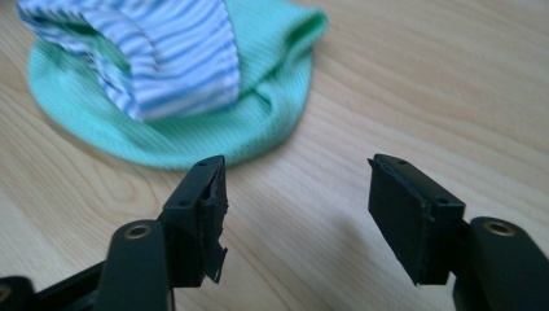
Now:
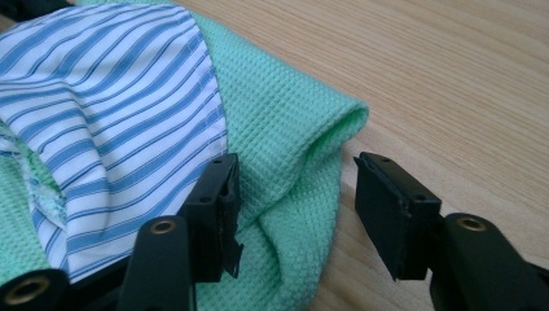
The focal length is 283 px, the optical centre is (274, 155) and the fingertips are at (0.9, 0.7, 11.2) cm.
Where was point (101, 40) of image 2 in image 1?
out of view
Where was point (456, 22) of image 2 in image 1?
out of view
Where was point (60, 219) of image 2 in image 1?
[122, 85]
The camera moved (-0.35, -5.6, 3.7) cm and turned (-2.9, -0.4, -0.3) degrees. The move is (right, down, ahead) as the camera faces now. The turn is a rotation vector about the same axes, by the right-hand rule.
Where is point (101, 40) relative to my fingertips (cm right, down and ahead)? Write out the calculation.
Same point in image 1: out of view, so can't triangulate
Depth ≈ 11.0 cm
Right of the camera = (x - centre x) * depth / focal length = (101 - 274) * 11.0 / 283 = -6.7 cm
Down from the camera = (y - centre y) * depth / focal length = (40 - 155) * 11.0 / 283 = -4.5 cm
Offset = (right, down, depth) - fingertips = (-6.7, -4.5, 11.0) - (0.9, 0.7, 11.2) = (-7.6, -5.2, -0.2) cm
Would the fingertips close on that exact spot? no
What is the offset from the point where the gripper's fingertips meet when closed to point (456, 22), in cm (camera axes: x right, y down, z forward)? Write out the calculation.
Same point in image 1: out of view, so can't triangulate
Depth ≈ 15.4 cm
Right of the camera ≈ 10.1 cm
Down from the camera ≈ -7.3 cm
Offset = (right, down, depth) - fingertips = (10.1, -7.3, 15.4) - (0.9, 0.7, 11.2) = (9.2, -8.0, 4.2) cm
Would the fingertips close on that exact spot? no
